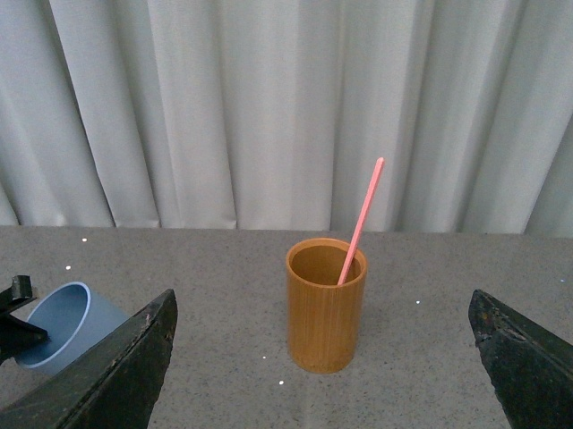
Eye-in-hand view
Q1. I'm wondering whether the holder is less wide than 0.04m. Return JSON.
A1. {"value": false}

Q2. What's your best estimate of how long the holder is in m? Return JSON.
A2. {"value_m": 0.148}

Q3. Estimate the distance from the camera to the holder. Use m. Return JSON.
A3. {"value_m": 0.345}

